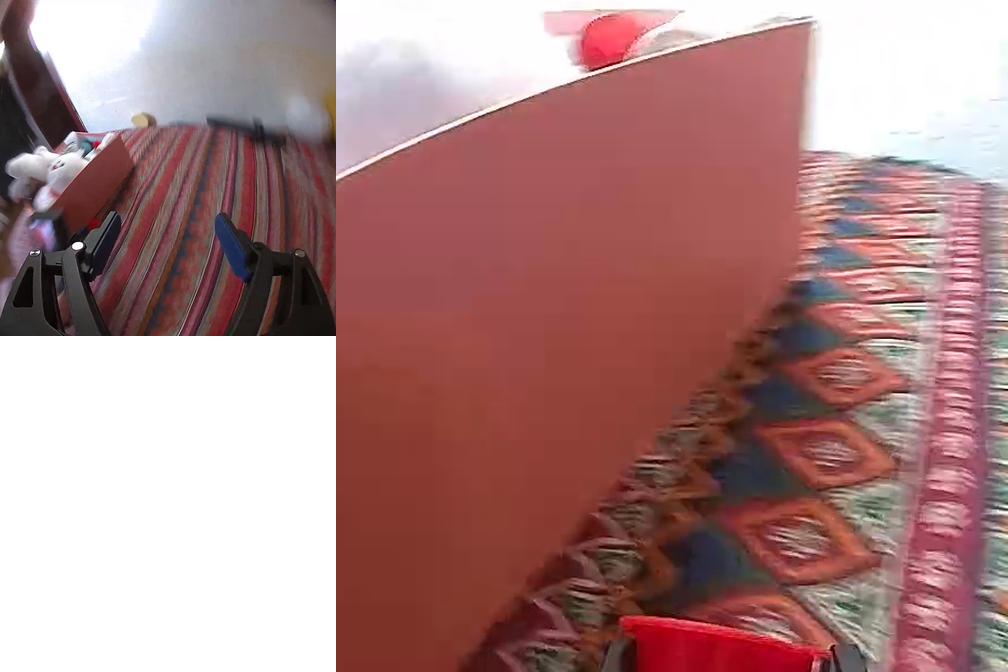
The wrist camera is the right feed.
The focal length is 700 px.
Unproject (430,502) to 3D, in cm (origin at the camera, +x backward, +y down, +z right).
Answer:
(-13.2, 3.2, -4.9)

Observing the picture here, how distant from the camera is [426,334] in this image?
126 millimetres

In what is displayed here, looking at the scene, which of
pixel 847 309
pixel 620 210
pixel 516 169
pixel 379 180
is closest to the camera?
pixel 379 180

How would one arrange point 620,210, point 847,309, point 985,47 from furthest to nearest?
1. point 985,47
2. point 847,309
3. point 620,210

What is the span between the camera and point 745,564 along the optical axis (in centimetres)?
16.3

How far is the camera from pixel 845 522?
173 millimetres

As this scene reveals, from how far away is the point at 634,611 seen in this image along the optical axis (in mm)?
152

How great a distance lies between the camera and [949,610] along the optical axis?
0.148 meters

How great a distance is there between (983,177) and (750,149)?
1.261 ft

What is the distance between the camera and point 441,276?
0.126m

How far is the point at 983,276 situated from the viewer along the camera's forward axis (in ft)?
0.975

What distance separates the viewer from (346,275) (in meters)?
0.107

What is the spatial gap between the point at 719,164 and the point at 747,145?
22 mm

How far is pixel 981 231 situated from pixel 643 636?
312mm

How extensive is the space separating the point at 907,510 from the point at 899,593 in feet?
0.093

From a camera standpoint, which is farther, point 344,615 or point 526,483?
point 526,483

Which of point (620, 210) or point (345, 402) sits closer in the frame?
point (345, 402)

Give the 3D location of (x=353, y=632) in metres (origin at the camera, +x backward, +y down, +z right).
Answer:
(-0.115, 0.053, -0.062)

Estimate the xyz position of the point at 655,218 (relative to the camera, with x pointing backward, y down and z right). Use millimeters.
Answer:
(-188, -32, -4)

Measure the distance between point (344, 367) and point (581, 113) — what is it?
76mm

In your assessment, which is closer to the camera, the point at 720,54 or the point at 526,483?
the point at 526,483

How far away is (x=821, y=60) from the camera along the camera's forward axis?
549 millimetres

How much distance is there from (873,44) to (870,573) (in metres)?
0.483
